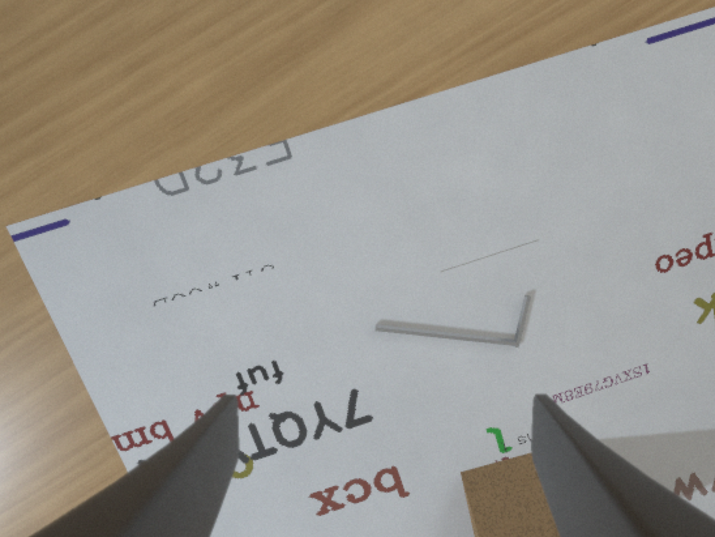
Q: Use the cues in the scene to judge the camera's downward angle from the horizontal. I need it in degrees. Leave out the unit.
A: 70
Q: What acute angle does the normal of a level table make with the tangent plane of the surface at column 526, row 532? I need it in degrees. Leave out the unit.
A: 35
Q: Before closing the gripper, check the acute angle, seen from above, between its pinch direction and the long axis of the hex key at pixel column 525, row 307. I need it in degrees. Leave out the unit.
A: 10
